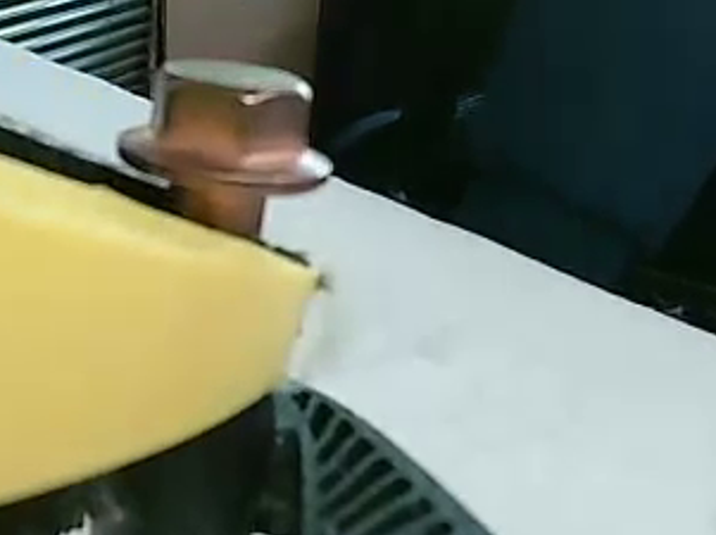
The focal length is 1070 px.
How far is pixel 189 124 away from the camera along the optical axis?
0.298ft

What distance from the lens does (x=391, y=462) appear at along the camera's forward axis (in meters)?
0.113

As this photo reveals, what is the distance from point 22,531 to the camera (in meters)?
0.101

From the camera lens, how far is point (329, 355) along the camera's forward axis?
1.161ft

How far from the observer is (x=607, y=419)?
0.366 m

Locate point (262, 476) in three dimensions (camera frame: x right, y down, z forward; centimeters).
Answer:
(-1.0, 2.3, 11.9)

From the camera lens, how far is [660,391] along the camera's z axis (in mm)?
388

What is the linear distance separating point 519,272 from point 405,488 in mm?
330

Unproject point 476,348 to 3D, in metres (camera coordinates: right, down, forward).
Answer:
(0.041, 0.028, 0.380)

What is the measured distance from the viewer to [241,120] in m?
0.091

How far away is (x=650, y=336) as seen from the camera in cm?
41.6

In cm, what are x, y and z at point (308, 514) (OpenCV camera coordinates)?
(-0.5, 2.4, 10.4)

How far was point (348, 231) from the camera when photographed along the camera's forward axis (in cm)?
42.8

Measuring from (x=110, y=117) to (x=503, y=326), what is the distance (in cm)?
21.0
